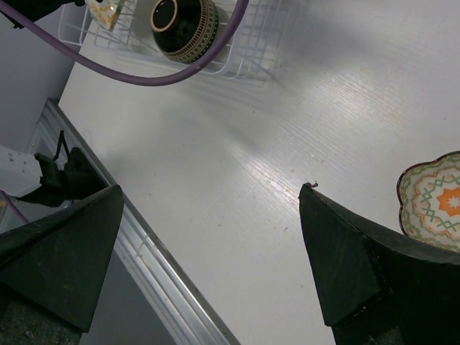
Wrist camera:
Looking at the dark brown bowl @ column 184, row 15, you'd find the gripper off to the right in this shot.
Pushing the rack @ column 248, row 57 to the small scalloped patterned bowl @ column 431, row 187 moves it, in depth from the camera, closer
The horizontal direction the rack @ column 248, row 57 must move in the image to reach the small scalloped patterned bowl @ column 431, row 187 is right.
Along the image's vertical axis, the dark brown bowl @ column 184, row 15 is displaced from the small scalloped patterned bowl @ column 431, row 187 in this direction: up.
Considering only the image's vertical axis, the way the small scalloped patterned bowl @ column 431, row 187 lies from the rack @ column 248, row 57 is down.
